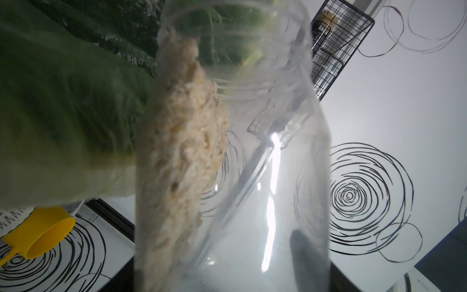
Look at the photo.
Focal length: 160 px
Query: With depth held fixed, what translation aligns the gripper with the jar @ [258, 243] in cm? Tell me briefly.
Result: 2.0 cm to the right and 1.7 cm down, roughly.
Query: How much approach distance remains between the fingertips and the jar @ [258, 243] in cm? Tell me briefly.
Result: 0.8 cm in the pointing direction.
